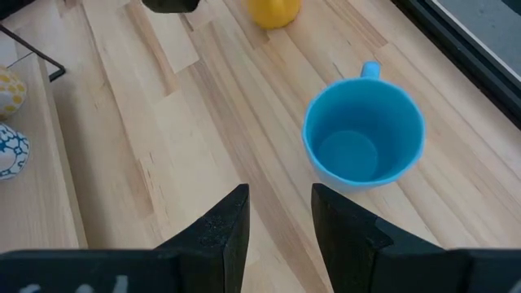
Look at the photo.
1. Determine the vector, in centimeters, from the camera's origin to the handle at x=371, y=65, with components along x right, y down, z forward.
[9.9, -7.4, 23.2]
